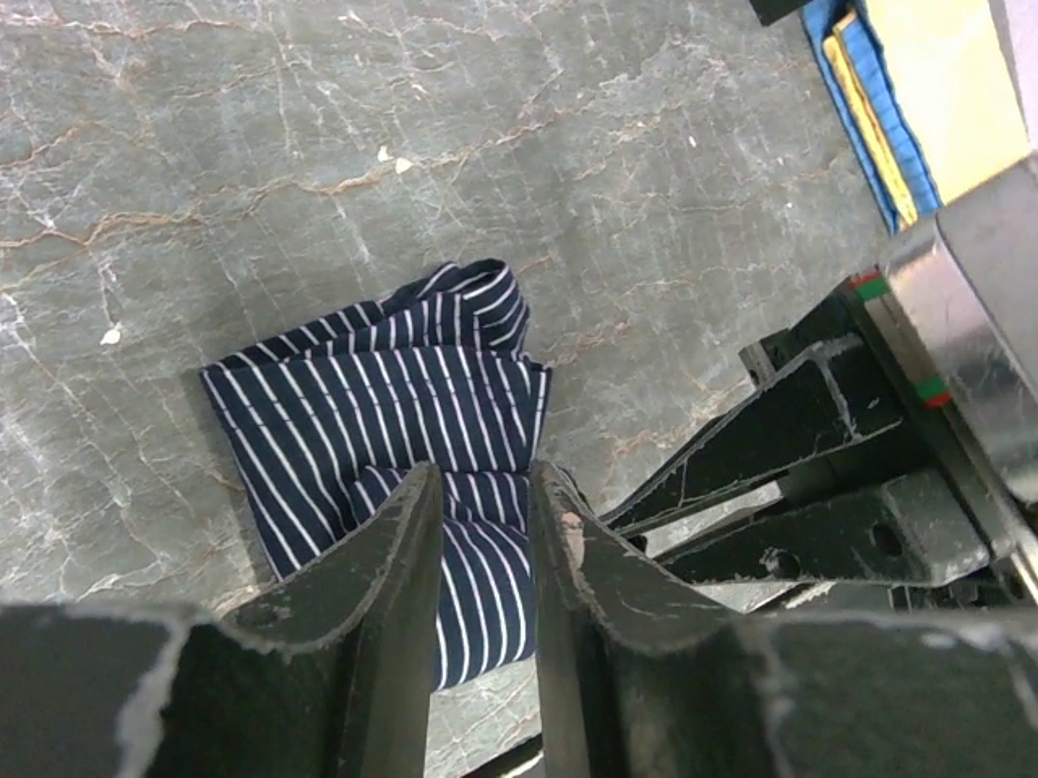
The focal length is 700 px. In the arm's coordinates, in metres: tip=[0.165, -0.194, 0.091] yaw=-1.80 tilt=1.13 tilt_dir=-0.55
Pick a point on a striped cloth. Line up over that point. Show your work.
Striped cloth: pixel (403, 384)
Going straight down, the gripper lands at: (344, 484)
Offset right in the picture ≈ 0.016 m
Offset up in the picture ≈ 0.032 m
Picture right, in the arm's axes = (cos(yaw), sin(yaw)) = (cos(-1.80), sin(-1.80)) = (-0.227, -0.974)
Picture up, in the arm's axes = (-sin(yaw), cos(yaw)) = (0.974, -0.227)
Move = offset right * picture right + offset up * picture up = 0.016 * (-0.227, -0.974) + 0.032 * (0.974, -0.227) = (0.028, -0.023) m
Target = tip + move = (0.165, -0.194) + (0.028, -0.023) = (0.193, -0.217) m
Length of the move = sqrt(0.028^2 + (-0.023)^2) = 0.036 m
Lined up to begin with (within 0.02 m)? 0.036 >= 0.02, so no
